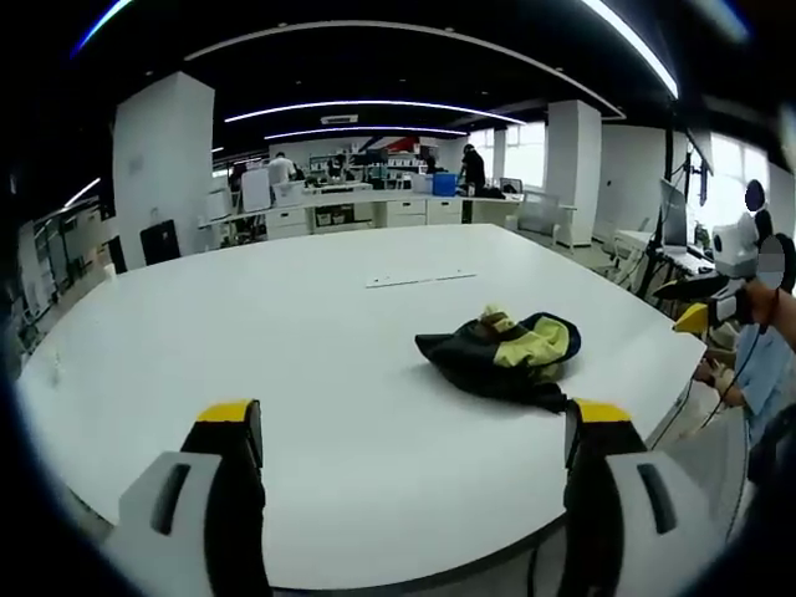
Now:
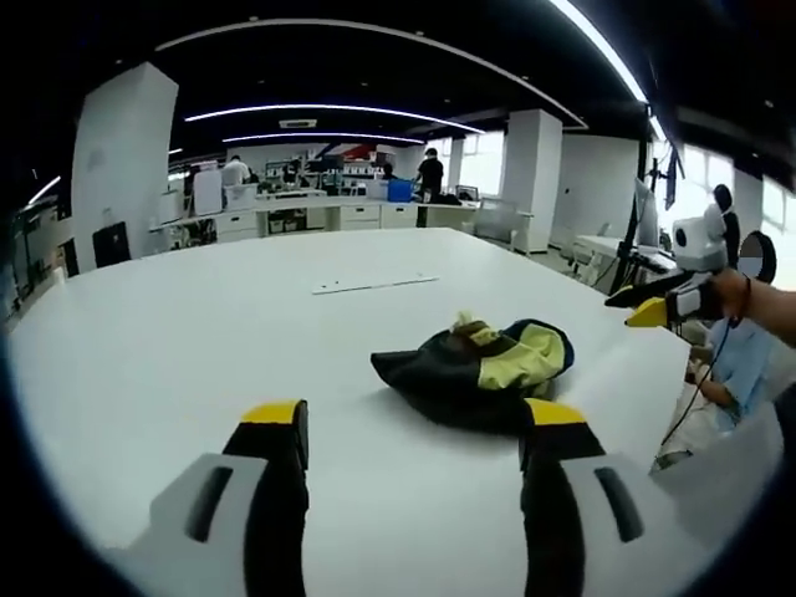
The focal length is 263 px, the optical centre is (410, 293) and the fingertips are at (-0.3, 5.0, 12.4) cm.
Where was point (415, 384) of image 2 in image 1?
[446, 360]
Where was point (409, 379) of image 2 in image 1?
[441, 356]
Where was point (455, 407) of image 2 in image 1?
[478, 379]
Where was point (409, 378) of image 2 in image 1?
[441, 355]
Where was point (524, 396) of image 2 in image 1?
[533, 375]
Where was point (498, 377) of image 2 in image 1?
[509, 357]
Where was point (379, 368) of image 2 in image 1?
[422, 346]
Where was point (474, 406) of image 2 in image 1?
[492, 379]
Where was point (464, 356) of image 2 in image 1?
[487, 340]
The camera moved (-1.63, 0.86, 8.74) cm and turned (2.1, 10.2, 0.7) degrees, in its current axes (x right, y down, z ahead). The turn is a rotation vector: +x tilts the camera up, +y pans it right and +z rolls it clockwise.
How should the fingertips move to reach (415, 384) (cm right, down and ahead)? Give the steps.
In image 1: (446, 360)
Lens distortion: too large to triangulate
Depth by eye ≈ 25.2 cm
Right of the camera ≈ 0.6 cm
Down from the camera ≈ 9.1 cm
Offset = (right, down, depth) - fingertips = (0.6, 9.1, 25.2) - (-0.3, 5.0, 12.4) = (0.9, 4.1, 12.8) cm
If I closed now, would that point be between the fingertips? no
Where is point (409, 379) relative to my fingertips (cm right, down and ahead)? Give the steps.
In image 1: (441, 356)
Lens distortion: too large to triangulate
Depth by eye ≈ 25.4 cm
Right of the camera ≈ 0.0 cm
Down from the camera ≈ 8.7 cm
Offset = (right, down, depth) - fingertips = (0.0, 8.7, 25.4) - (-0.3, 5.0, 12.4) = (0.3, 3.7, 13.0) cm
If I closed now, would that point be between the fingertips? no
